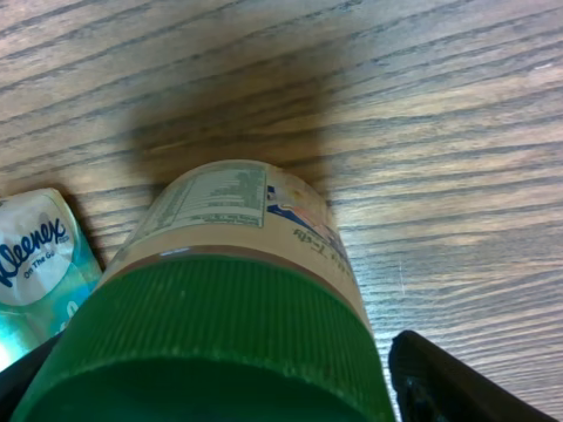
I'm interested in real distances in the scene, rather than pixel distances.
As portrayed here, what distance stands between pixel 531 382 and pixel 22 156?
217 millimetres

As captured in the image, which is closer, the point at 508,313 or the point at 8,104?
the point at 8,104

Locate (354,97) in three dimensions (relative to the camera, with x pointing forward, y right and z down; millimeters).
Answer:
(117, 22, -34)

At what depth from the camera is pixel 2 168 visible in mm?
123

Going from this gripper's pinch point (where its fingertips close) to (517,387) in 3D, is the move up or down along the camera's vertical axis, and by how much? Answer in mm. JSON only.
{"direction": "down", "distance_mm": 41}

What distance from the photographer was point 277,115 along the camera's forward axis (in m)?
0.119

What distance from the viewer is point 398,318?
0.152 meters

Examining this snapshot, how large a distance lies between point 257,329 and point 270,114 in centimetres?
7.8

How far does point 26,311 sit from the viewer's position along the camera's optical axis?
0.325 ft

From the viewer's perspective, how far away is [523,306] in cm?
15.1

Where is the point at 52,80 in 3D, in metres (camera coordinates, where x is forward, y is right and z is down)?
(0.112, -0.071, -0.041)

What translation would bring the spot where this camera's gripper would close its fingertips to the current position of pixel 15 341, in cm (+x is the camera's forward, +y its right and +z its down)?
(0.1, -6.4, 0.1)

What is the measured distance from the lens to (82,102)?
115 millimetres

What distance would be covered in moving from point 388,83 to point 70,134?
10.2 centimetres

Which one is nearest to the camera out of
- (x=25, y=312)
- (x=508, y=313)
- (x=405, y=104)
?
(x=25, y=312)

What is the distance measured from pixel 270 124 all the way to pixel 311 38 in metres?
0.028

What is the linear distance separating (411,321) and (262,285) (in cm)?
10.7

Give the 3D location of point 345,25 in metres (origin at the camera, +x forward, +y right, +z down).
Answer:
(0.109, 0.018, -0.053)

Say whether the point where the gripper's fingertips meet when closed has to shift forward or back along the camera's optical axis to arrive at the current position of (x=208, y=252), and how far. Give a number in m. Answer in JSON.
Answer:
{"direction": "back", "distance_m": 0.024}

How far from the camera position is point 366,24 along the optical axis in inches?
4.29

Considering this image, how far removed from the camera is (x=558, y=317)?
0.153 meters

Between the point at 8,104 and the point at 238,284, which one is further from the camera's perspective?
the point at 8,104

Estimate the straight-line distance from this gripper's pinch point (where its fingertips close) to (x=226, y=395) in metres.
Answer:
0.043

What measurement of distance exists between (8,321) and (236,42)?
99mm

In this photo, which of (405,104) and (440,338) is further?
(440,338)

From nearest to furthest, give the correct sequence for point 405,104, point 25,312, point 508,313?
point 25,312 < point 405,104 < point 508,313

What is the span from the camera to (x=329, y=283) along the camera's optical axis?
7.7cm
